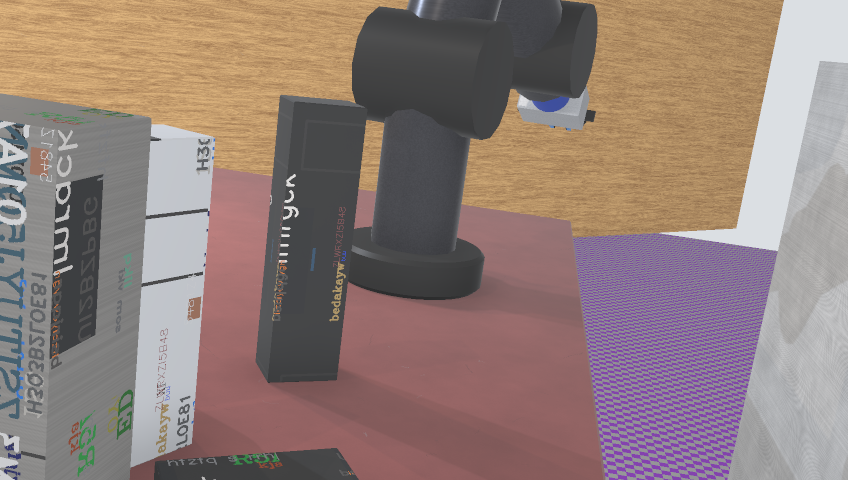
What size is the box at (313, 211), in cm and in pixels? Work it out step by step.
Physical size ≈ 18.5 cm
Opposite edges: (297, 381), (324, 99)
Size in the image = √((324 - 297)² + (381 - 99)²) = 283 px
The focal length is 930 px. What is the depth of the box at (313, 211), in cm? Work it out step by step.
Distance from the camera = focal length · physical size / size in the image = 930 · 18.5 / 283 = 60.8 cm
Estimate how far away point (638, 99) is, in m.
4.529
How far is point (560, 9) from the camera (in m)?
1.003
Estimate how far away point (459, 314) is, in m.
0.804
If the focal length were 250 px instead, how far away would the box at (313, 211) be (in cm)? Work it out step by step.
Distance from the camera = focal length · physical size / size in the image = 250 · 18.5 / 283 = 16.3 cm
